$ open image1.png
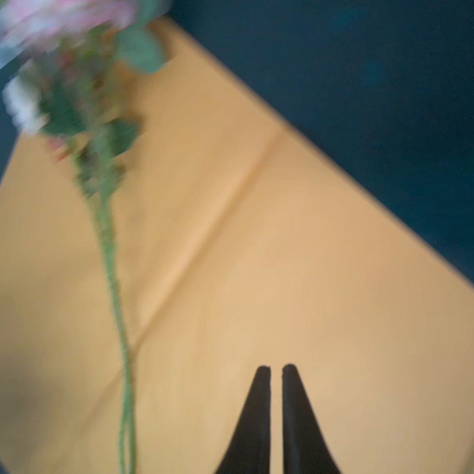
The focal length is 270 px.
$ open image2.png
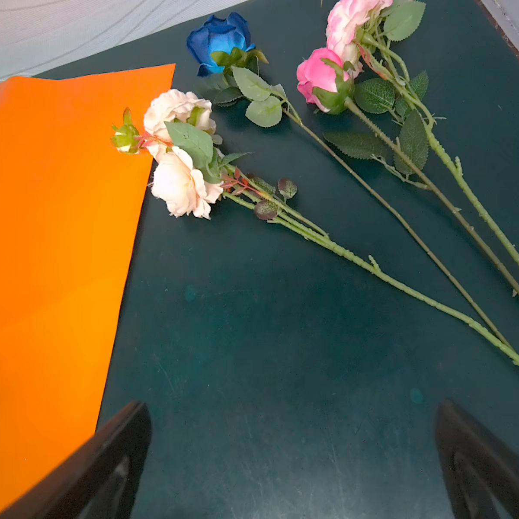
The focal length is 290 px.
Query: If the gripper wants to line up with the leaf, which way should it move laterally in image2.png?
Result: right
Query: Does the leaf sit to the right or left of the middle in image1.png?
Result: left
